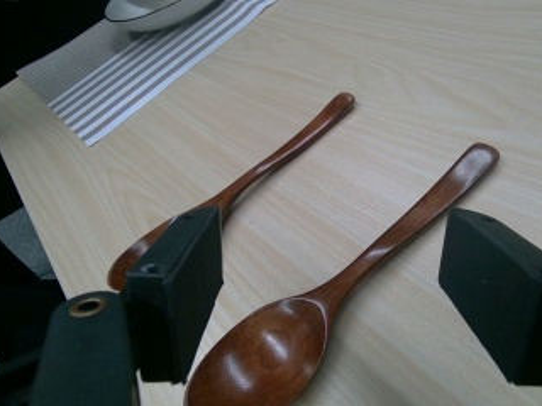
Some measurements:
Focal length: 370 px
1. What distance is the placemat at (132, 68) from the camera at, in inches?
Depth: 16.4 in.
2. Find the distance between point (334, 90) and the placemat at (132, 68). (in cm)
roughly 25.9 cm
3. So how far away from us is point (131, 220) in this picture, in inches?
It's about 10.1 in away.
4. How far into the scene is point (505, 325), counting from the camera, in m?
The camera is 0.071 m from point (505, 325).
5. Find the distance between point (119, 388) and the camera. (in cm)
Approximately 5.0 cm.
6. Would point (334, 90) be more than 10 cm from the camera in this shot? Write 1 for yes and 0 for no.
1
